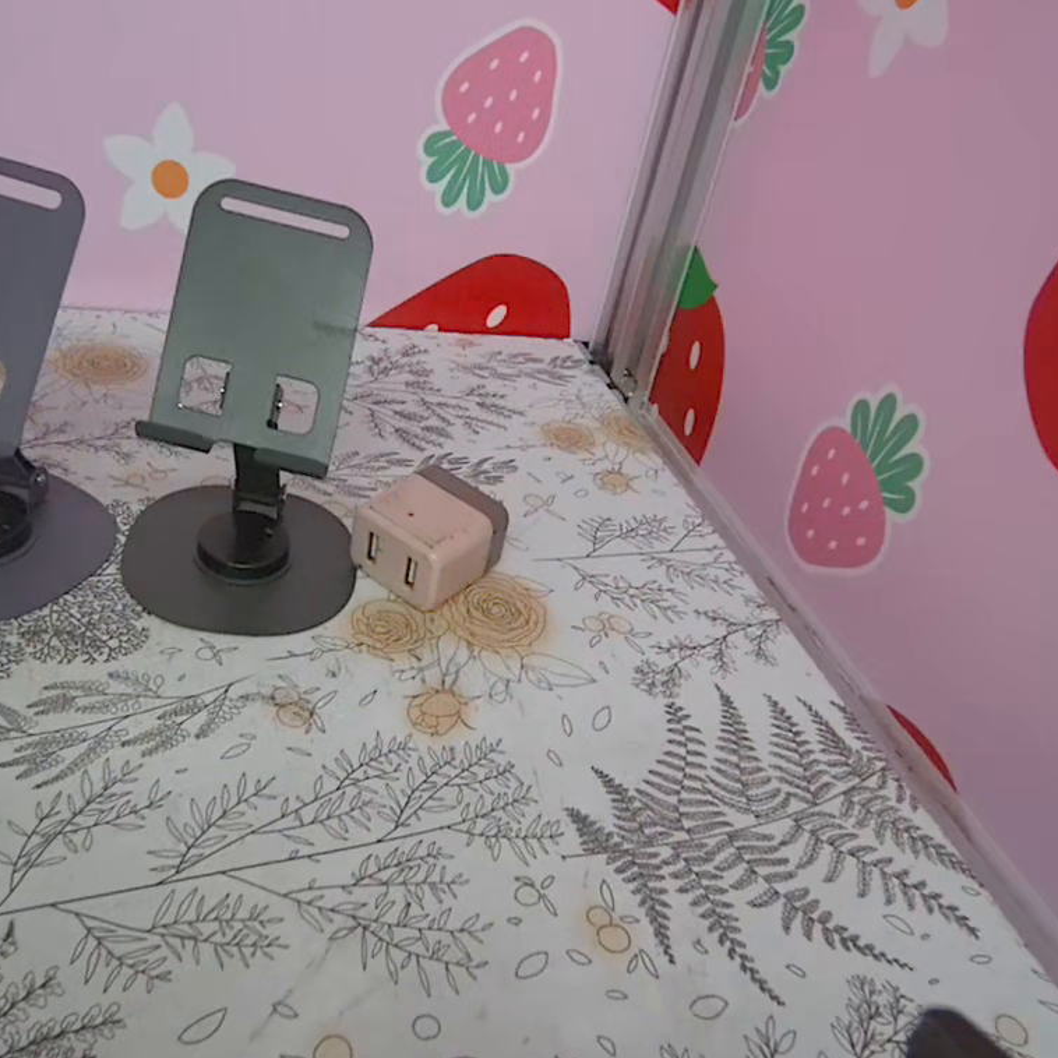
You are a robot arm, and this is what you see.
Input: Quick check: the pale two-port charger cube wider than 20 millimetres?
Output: Yes.
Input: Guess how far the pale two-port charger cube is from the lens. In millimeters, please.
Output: 326
